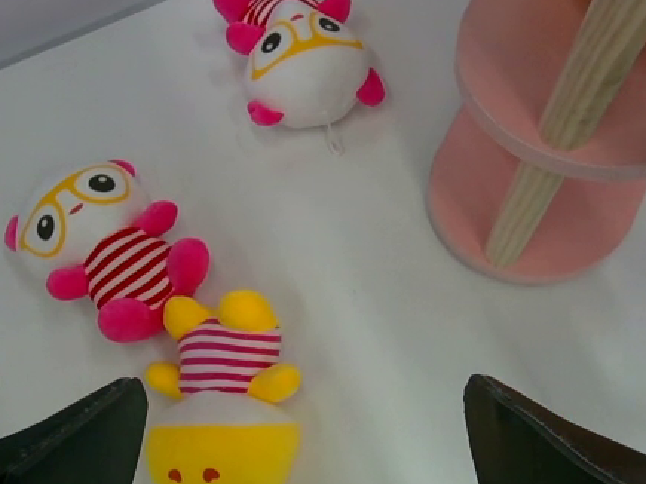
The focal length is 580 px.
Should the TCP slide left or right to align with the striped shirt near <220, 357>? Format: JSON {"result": "left"}
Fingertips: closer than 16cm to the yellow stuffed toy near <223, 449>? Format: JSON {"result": false}
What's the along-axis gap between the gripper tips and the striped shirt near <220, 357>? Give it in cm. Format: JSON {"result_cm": 18.6}
